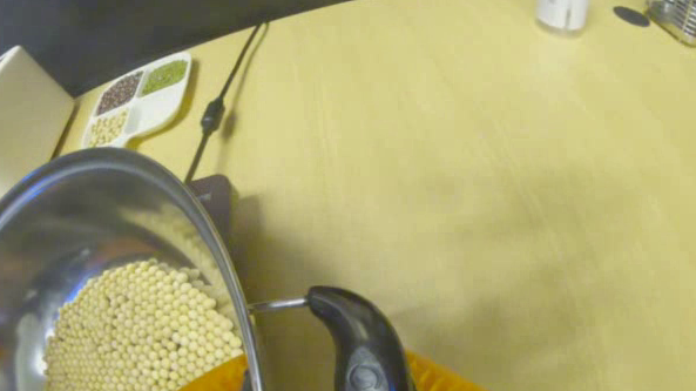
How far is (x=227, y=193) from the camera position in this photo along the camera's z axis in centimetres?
23.9

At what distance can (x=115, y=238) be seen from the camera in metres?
0.212

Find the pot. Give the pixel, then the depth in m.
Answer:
[41, 256], 0.201 m

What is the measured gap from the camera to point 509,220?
24.8 centimetres

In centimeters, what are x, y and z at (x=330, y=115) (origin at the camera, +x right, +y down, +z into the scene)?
(-1.6, -8.4, 34.2)

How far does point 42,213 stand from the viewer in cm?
18.8

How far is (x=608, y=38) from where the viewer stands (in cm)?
33.7

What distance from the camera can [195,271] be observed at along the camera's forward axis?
8.02 inches

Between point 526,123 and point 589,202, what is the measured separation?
9.6 cm

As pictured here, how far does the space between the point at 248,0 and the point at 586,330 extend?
54.8 cm

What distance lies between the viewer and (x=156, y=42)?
0.450 m

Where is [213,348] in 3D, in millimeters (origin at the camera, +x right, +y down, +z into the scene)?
(-71, 93, 176)

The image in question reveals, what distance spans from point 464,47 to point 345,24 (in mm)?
159

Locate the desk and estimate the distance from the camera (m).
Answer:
(571, 231), 0.232 m

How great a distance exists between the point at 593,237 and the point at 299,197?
0.226m

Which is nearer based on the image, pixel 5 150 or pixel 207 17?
pixel 5 150

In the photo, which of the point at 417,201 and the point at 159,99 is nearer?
the point at 417,201

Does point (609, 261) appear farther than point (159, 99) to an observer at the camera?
No

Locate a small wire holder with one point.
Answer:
[686,5]

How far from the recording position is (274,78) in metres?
0.395
